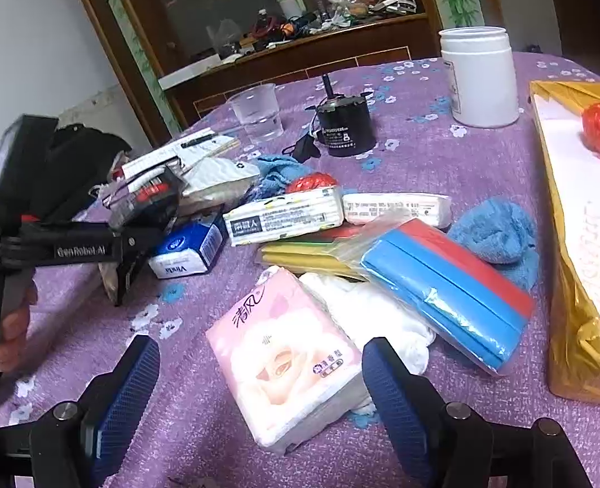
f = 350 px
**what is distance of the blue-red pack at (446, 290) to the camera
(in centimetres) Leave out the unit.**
13.6

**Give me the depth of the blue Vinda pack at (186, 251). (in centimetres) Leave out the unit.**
25.6

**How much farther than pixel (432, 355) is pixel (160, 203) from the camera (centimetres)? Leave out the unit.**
10.1

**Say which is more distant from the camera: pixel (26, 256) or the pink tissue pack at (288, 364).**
pixel (26, 256)

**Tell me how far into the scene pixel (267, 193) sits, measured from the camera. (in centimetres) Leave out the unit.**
27.4

